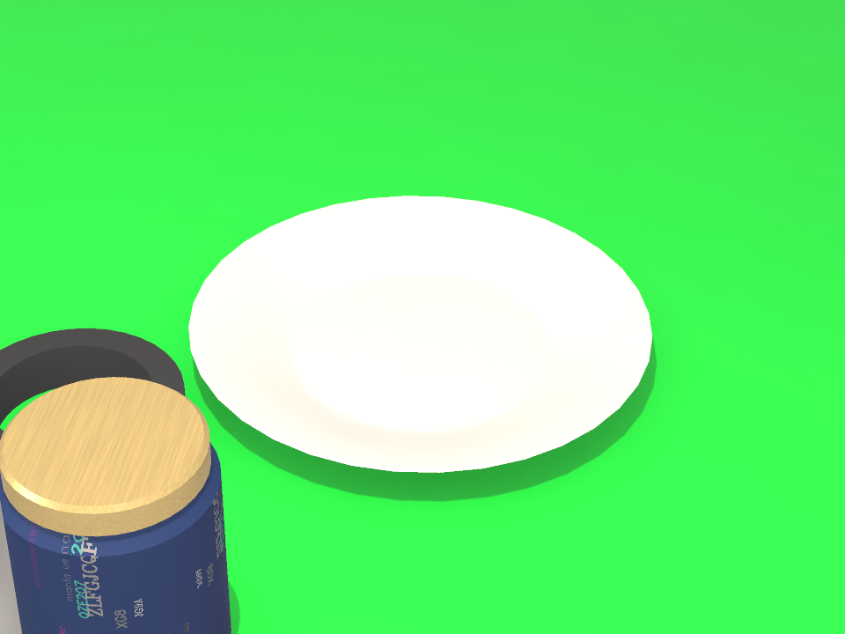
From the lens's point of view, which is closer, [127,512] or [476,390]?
[127,512]

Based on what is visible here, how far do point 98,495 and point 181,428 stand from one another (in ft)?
0.15

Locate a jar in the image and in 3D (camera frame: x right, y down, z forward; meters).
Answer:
(114,512), at (-0.112, 0.071, 0.647)

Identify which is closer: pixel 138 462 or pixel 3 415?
pixel 138 462

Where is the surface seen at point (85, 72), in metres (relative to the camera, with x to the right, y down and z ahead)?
(-0.214, -0.155, 1.136)

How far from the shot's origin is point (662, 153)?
106.8 cm

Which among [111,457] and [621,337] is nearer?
[111,457]

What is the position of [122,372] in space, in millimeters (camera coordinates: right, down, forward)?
(-146, 27, 870)

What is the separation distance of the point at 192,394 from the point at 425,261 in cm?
15.7

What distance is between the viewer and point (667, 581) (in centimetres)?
77.7

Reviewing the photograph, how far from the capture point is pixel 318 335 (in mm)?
909

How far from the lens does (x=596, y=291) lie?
0.92m

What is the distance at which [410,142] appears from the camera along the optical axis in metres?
1.07

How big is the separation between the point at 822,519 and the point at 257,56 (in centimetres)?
52.0

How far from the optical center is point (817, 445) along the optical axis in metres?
0.85

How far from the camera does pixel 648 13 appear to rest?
1.22 meters

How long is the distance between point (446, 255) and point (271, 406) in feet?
0.53

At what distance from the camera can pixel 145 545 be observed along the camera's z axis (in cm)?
65.8
